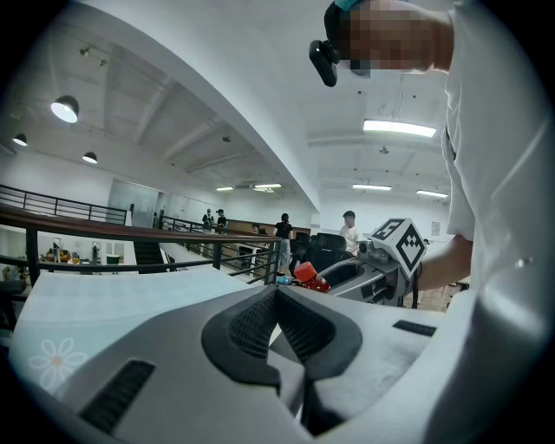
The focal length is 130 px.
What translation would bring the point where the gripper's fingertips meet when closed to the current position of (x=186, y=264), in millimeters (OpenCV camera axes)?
(-707, 278, 760)

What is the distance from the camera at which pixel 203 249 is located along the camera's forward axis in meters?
3.61

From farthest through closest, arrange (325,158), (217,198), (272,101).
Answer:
(217,198), (325,158), (272,101)

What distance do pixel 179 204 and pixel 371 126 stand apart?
26.246ft

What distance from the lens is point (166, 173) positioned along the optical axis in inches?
193.77

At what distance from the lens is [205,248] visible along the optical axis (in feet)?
11.48

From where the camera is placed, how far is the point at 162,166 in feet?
15.38

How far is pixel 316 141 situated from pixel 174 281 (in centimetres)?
379.7

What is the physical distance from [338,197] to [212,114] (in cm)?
520.8

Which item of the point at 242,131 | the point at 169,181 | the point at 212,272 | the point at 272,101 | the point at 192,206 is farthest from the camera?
the point at 192,206

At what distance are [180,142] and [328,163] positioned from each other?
16.884 feet

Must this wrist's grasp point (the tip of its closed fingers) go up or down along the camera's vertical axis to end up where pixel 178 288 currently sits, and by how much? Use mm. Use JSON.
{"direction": "down", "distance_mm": 273}

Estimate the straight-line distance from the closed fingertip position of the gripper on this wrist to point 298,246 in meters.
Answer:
2.35

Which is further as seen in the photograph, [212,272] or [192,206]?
[192,206]

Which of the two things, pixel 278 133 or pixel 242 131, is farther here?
pixel 278 133

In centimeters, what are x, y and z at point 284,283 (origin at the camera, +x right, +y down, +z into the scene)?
(11.1, 104.8, 209.0)

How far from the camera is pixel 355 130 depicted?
2445 millimetres

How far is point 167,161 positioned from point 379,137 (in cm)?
813.7

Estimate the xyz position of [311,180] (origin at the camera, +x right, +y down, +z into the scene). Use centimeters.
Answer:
(106.6, -126.0, 390.6)

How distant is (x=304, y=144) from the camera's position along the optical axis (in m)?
3.00

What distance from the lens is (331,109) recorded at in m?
2.12

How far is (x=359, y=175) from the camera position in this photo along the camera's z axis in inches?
162.00

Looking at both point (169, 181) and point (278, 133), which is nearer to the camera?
point (278, 133)

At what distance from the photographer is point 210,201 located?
278.11 inches

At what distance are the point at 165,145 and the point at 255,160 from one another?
3.61 m

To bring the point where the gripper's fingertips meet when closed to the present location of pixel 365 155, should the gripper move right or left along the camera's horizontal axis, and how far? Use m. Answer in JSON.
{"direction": "right", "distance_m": 2.503}

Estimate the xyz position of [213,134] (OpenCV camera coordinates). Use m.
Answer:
(-1.882, -2.563, 3.245)
